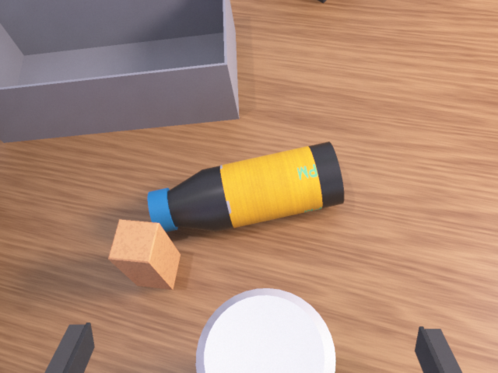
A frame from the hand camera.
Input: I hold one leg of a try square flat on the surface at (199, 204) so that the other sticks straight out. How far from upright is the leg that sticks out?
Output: 37°
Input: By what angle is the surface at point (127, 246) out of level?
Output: 0°
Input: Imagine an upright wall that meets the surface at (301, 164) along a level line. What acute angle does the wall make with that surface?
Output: 90°
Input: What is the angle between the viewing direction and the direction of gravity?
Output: 28°
